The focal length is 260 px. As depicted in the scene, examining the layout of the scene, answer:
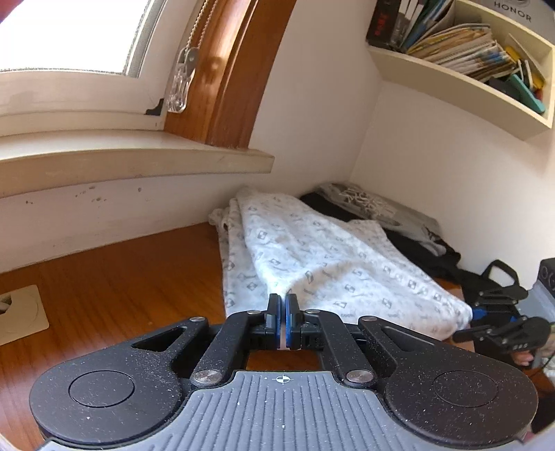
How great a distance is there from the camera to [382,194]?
819 mm

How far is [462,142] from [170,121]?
0.816 m

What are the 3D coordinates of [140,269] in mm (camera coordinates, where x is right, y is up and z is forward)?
(-140, -34, 229)

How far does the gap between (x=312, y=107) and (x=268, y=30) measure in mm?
209

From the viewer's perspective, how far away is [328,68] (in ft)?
1.426

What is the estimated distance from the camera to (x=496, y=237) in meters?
0.629

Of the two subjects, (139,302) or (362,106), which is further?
(362,106)

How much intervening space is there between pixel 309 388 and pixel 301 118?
465 millimetres

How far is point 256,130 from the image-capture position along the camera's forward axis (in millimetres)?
361

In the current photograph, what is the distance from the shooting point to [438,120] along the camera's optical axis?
66.6 cm

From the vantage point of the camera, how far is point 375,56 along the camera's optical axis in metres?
0.547

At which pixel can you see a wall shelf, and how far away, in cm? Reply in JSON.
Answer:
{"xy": [461, 76], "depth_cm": 42.8}

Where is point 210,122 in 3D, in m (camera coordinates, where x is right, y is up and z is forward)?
(-0.087, 0.137, 0.290)

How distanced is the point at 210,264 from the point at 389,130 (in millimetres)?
750

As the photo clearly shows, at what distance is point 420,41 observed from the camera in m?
0.460

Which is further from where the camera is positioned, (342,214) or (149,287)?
(342,214)

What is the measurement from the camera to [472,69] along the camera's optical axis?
417mm
